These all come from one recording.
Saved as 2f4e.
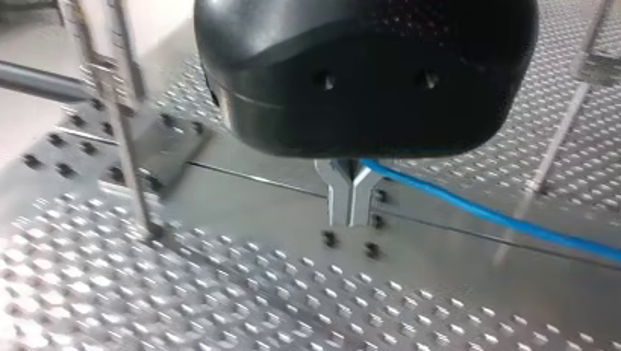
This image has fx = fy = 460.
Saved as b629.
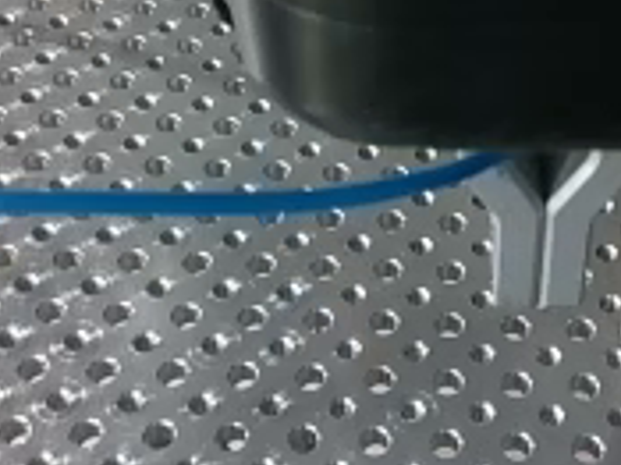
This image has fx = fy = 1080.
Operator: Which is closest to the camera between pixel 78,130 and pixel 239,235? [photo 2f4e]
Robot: Pixel 239,235 is nearer the lens.
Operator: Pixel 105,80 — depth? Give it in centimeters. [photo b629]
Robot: I'd say 40.1 centimetres.
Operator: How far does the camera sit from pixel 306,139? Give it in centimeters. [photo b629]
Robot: Looks like 37.5 centimetres.
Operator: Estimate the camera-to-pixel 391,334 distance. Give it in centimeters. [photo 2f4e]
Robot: I'd say 27.6 centimetres.
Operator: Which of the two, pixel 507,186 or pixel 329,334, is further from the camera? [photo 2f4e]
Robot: Pixel 507,186 is further away.
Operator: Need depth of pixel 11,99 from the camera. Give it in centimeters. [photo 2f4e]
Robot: It's 163.3 centimetres away.
